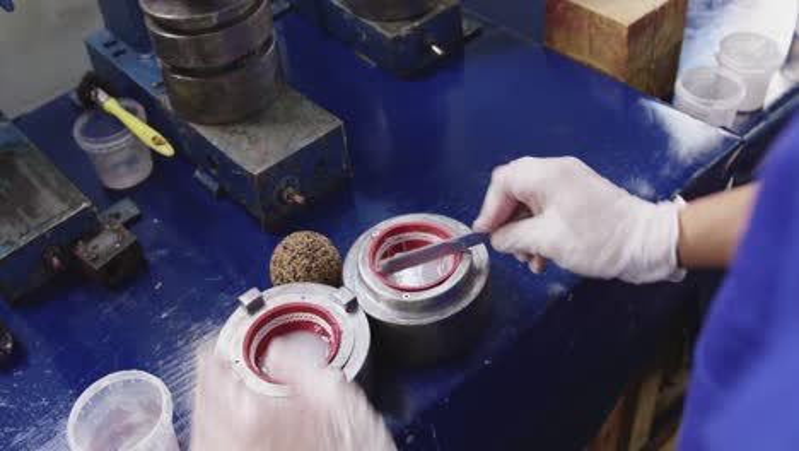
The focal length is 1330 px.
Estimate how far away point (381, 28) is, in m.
1.397
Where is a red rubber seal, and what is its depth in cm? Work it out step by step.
Location: (287, 330)
Endpoints: (243, 349), (335, 318)
Span in the image = sqrt((335 - 243)^2 + (349 - 318)^2) = 97 px
Actual span ≈ 7.9 cm
Depth = focal length * actual span / span in the image = 1330 * 7.9 / 97 = 108.3 cm
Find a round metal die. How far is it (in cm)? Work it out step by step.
Location: (296, 316)
Endpoints: (217, 345), (367, 322)
Span in the image = sqrt((367 - 217)^2 + (345 - 322)^2) = 152 px
Actual span ≈ 12.5 cm
Depth = focal length * actual span / span in the image = 1330 * 12.5 / 152 = 109.4 cm
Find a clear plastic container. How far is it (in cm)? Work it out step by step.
Location: (113, 147)
Endpoints: (91, 111), (137, 183)
Span in the image = sqrt((137 - 91)^2 + (183 - 111)^2) = 85 px
Actual span ≈ 8.5 cm
Depth = focal length * actual span / span in the image = 1330 * 8.5 / 85 = 133.0 cm
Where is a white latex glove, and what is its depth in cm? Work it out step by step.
Location: (579, 222)
Endpoints: (487, 193), (675, 250)
Span in the image = sqrt((675 - 487)^2 + (250 - 193)^2) = 196 px
Actual span ≈ 16.6 cm
Depth = focal length * actual span / span in the image = 1330 * 16.6 / 196 = 112.6 cm
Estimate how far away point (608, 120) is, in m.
1.322
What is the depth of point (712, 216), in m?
1.082
